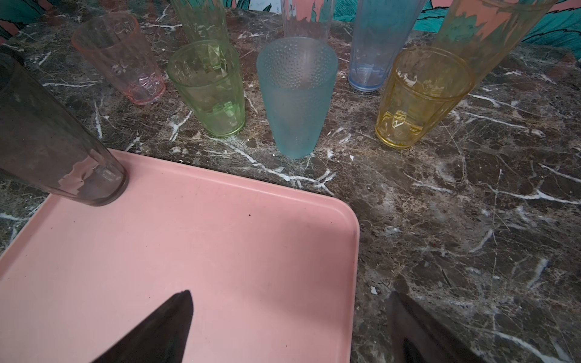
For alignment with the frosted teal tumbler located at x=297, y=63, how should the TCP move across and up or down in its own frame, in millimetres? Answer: right by 14, then up by 101
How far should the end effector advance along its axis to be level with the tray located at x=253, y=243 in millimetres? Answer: 121
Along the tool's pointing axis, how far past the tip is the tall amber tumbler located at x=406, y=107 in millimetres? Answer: 179
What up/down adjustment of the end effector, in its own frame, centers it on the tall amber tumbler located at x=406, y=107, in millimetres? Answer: up by 60
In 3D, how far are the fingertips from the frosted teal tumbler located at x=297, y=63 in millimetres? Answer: 222
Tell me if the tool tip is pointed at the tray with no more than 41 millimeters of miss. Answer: No
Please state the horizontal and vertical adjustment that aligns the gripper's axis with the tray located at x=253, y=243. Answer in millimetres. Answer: left by 38, then down by 72
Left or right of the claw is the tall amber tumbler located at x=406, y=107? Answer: right
